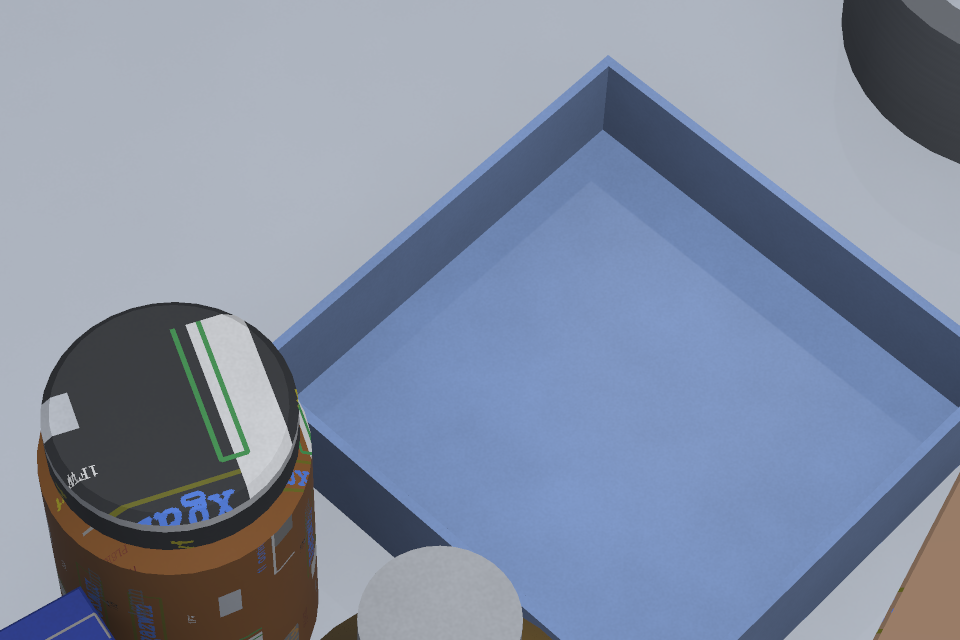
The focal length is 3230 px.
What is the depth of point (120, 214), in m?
0.84
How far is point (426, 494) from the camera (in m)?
0.79
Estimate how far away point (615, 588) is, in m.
0.78
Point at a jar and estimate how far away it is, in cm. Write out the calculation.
Location: (181, 478)
Opposite edges: (39, 480), (312, 467)
Apparent size = sqrt((312 - 39)**2 + (480 - 467)**2) = 273 px
True size ~ 6.0 cm
Distance from the camera = focal length * true size / apparent size = 3230 * 6.0 / 273 = 71.0 cm
